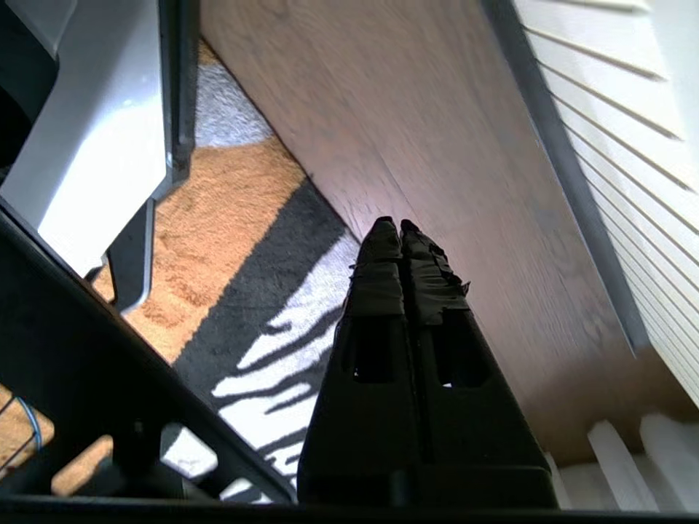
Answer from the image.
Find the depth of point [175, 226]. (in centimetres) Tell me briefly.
Around 62.4 centimetres.
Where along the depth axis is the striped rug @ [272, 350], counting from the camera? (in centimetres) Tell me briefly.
Around 72.4 centimetres.
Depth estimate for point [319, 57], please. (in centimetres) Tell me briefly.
Somewhere near 52.1 centimetres.
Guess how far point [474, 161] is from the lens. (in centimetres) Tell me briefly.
I'd estimate 58.1 centimetres.
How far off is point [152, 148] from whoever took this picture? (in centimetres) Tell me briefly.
Looks like 33.1 centimetres.
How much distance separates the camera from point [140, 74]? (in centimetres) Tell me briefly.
Roughly 29.7 centimetres from the viewpoint.
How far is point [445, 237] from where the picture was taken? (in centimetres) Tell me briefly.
It's about 63.5 centimetres away.
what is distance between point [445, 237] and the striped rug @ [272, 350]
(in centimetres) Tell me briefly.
About 31.4 centimetres.
